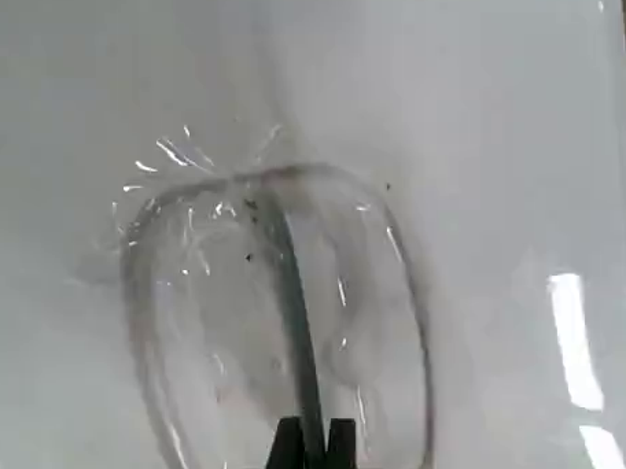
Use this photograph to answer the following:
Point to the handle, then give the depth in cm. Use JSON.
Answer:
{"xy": [302, 338], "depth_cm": 17.2}

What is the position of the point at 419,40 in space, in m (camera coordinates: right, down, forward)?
(0.034, -0.061, 0.167)

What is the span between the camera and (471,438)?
173 millimetres

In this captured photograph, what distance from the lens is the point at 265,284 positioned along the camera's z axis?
17.2 centimetres

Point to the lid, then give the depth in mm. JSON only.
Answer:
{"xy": [500, 199], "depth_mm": 164}

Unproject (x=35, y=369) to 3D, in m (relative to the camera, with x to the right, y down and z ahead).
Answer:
(-0.095, 0.047, 0.187)

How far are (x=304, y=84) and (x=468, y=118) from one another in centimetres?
5.2

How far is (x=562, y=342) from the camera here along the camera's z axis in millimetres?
168

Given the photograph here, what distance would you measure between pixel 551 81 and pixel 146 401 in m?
0.168

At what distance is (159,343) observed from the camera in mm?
179

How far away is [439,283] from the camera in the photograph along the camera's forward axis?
169 mm

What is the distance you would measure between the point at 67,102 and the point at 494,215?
139 mm

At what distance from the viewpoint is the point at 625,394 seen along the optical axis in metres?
0.168

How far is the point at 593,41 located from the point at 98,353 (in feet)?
0.622

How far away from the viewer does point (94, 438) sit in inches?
7.30

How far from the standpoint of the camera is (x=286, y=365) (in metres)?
0.174
